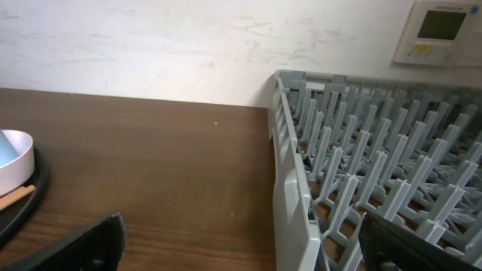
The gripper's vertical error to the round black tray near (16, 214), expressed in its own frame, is 13.6 centimetres down.
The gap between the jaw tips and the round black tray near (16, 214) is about 33.6 centimetres.
